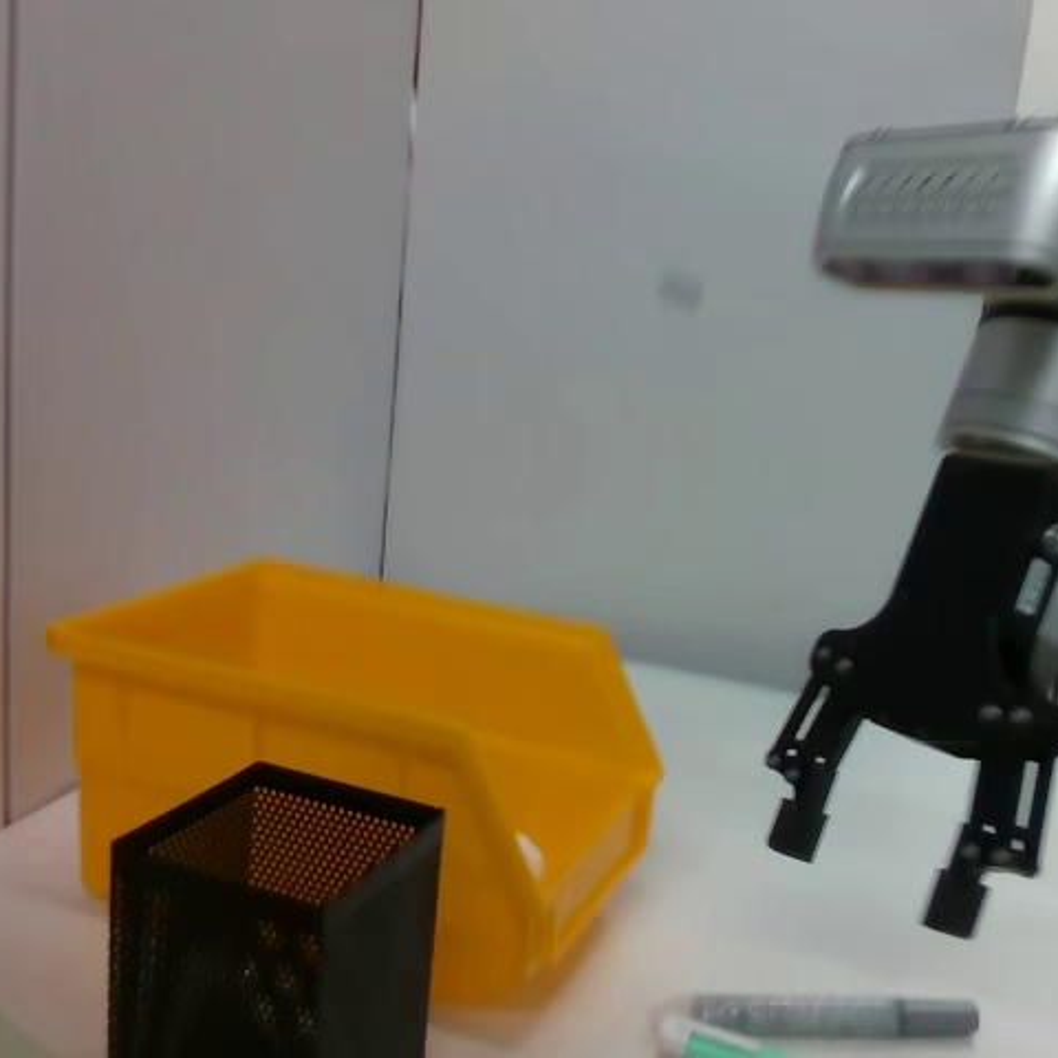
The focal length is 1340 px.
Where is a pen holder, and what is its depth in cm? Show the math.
Position in the image: (276, 902)
Edge pixels: (111, 911), (435, 911)
Size in pixels = 435 − 111 = 324 px
Real size ≈ 9.6 cm
Distance = focal length × real size ÷ size in pixels = 1340 × 9.6 ÷ 324 = 39.7 cm
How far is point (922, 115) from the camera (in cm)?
87.9
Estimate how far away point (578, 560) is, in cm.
97.3
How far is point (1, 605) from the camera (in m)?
0.584
